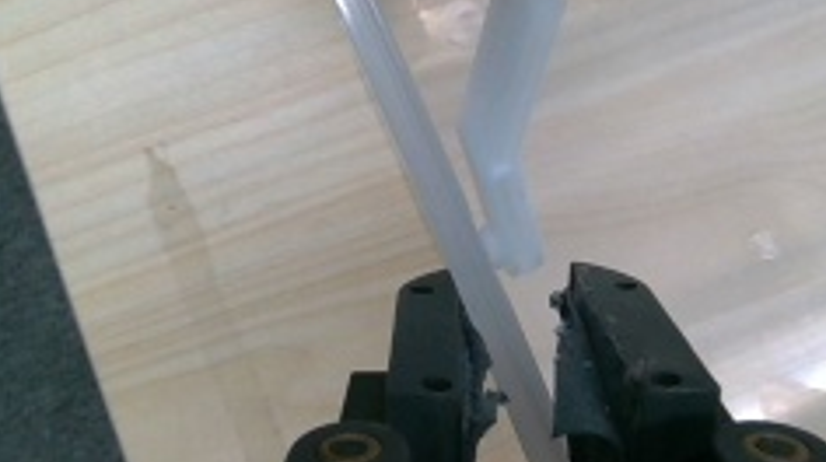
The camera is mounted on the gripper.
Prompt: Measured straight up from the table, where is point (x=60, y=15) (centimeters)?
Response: 0.0

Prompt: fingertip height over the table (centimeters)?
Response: 7.1

